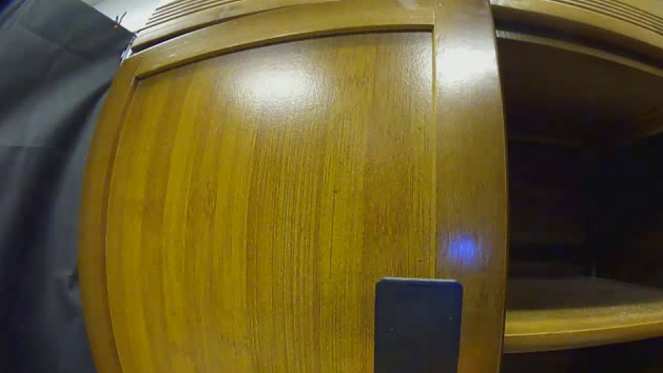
### farther from camera: the spot at pixel (486, 250) than the spot at pixel (535, 148)? Yes or no?
No

### Does the camera see the spot at pixel (648, 217) at a greater distance than the spot at pixel (326, 149)? Yes or no?
Yes

### What is the direct line distance between the spot at pixel (311, 364) and the spot at pixel (535, 148) in centimeters? Spell it out.
Fifty-three centimetres

### Which is farther from the spot the photo was taken from, the spot at pixel (311, 364) or the spot at pixel (643, 249)?
The spot at pixel (643, 249)

### How far is the spot at pixel (326, 149) from the spot at pixel (643, 249) in centimeters? Spell it out.
Forty-four centimetres

### How far away from the viewer does the spot at pixel (487, 74) sit in centimeters? Spell it out.
Fifteen centimetres

